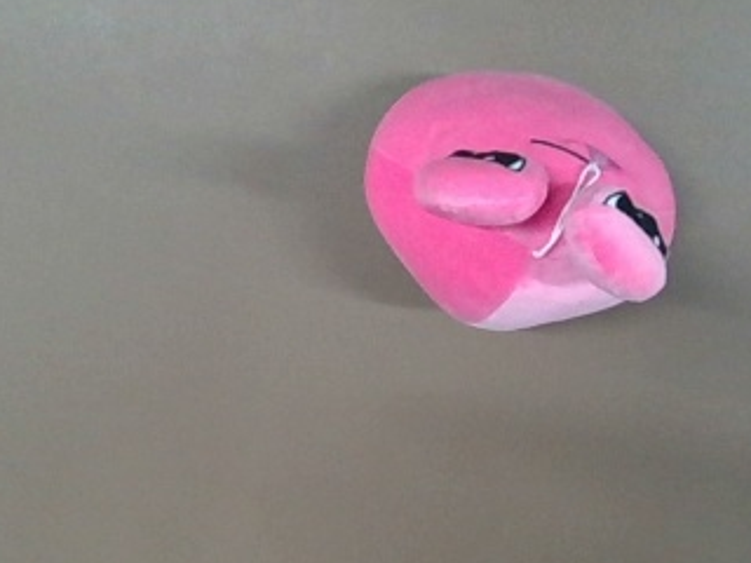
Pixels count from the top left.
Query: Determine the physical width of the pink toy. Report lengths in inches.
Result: 7.0
